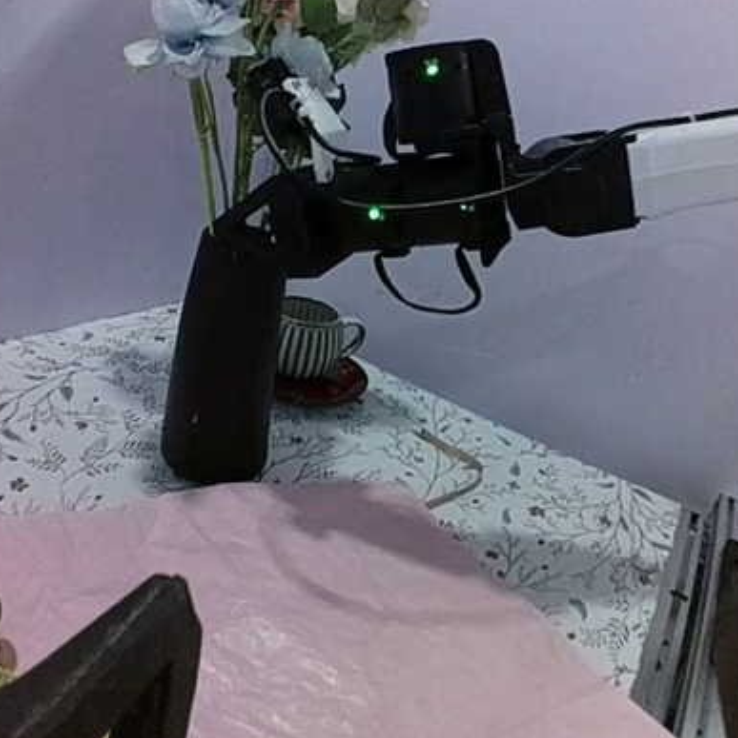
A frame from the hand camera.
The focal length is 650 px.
Prompt: left or right of the jaws: the black vase
Response: Left

Prompt: How much farther forward along the gripper's axis is the black vase than the fingertips?
Response: ~0.348 m

